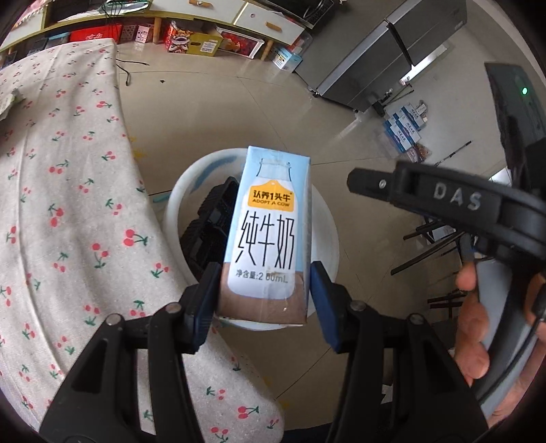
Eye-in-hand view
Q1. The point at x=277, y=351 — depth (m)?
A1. That's 0.443 metres.

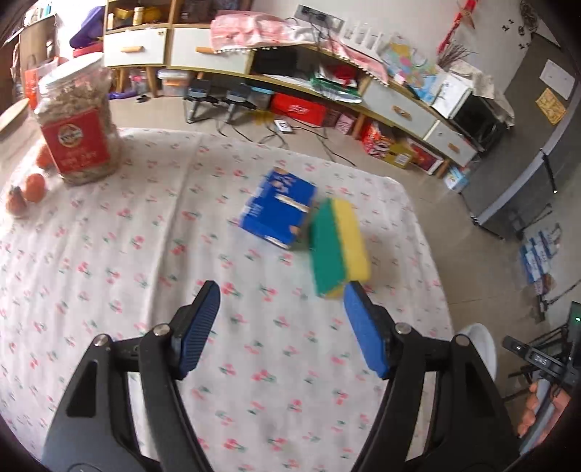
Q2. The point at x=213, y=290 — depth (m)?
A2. That's 0.105 metres.

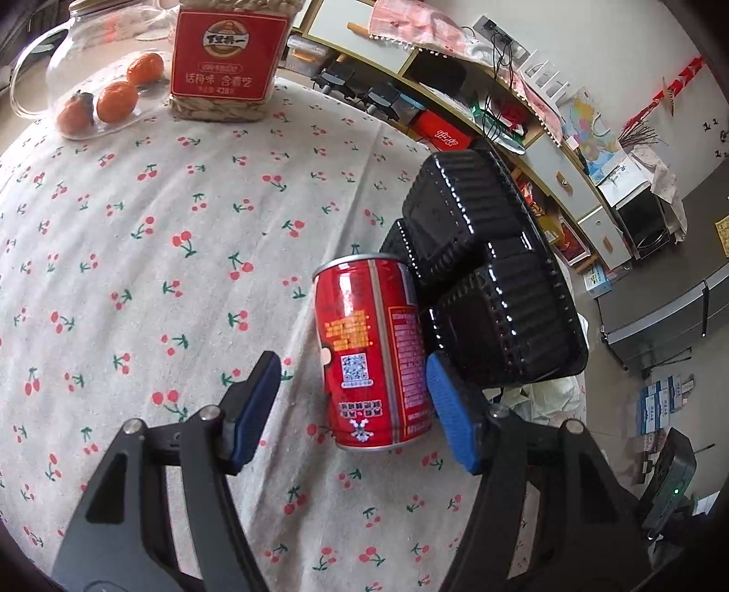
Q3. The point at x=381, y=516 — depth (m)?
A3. That's 0.119 metres.

